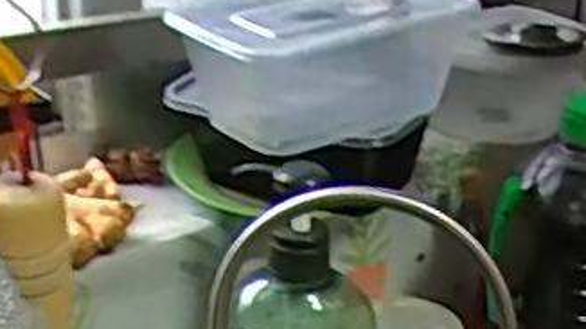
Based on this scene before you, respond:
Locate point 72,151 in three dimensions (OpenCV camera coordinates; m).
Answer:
(-0.157, -0.009, 0.721)

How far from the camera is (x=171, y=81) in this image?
67.0cm

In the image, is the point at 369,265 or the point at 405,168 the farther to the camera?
the point at 369,265

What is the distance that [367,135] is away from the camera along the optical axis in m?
0.600

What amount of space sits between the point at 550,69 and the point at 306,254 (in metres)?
0.298

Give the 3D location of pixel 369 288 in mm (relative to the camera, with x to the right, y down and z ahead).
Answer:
(58, 94, 756)

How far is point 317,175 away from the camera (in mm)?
568

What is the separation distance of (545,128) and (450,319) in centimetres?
22.2

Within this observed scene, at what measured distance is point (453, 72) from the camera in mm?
779

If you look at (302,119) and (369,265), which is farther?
(369,265)

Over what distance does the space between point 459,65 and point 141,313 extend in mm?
312

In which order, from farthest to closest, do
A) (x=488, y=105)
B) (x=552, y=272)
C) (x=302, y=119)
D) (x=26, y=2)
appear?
(x=488, y=105) → (x=26, y=2) → (x=552, y=272) → (x=302, y=119)

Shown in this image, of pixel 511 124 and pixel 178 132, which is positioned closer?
pixel 178 132

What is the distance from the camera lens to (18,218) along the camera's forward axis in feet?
1.118

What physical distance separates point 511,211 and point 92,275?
286 millimetres

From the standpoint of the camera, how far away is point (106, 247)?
1.974ft

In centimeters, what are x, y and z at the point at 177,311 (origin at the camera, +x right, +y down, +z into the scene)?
(-7.6, 9.7, 65.7)

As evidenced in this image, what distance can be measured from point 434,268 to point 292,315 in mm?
232

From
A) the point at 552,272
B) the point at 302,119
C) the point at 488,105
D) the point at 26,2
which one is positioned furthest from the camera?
the point at 488,105

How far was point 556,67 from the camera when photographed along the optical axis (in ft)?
2.505

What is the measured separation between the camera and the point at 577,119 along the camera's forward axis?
64.7 cm

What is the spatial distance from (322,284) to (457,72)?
264 mm

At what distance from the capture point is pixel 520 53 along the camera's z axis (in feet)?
2.516
